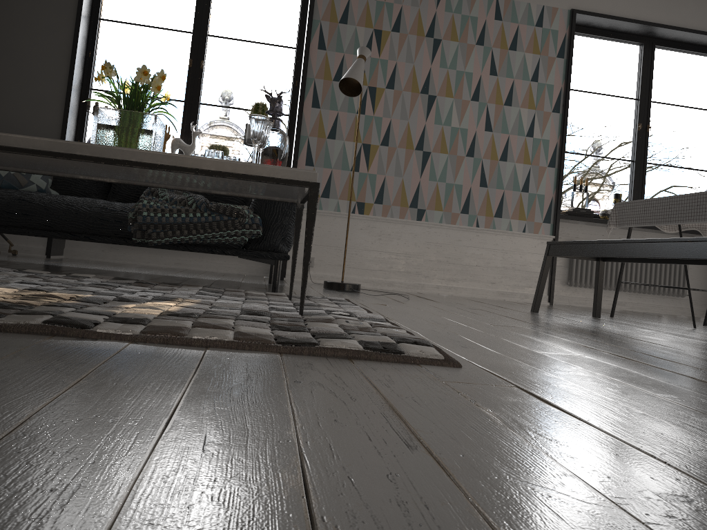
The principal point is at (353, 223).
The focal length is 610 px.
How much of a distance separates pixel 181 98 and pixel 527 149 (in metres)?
32.6

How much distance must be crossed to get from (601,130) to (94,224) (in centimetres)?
4030

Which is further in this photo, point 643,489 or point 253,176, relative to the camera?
point 253,176

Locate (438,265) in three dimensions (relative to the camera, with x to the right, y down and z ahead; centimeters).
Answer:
(72, 36, 515)

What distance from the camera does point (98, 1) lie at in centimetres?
501

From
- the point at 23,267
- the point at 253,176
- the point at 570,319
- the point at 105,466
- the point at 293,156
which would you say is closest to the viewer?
the point at 105,466

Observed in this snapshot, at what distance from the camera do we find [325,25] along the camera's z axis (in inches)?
201

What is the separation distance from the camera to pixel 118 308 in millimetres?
1715

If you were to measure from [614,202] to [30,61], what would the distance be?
198 inches

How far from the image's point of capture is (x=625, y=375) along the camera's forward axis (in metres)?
1.53

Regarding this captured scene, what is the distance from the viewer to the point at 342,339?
151cm

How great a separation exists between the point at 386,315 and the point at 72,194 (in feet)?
7.20

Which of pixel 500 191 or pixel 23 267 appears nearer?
pixel 23 267

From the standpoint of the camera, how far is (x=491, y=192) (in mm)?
5257

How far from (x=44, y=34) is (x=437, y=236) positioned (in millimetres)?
3513

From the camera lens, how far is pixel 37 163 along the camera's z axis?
223 centimetres

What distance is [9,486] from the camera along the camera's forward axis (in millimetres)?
525

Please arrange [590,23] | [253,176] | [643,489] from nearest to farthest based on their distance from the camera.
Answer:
1. [643,489]
2. [253,176]
3. [590,23]

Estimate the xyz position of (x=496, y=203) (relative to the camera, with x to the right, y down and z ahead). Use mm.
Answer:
(1227, -167, 5258)

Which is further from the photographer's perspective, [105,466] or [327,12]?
[327,12]

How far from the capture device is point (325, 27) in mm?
5098

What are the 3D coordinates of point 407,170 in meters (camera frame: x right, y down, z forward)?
(0.46, -0.45, 5.15)

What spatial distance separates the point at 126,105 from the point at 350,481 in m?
2.02
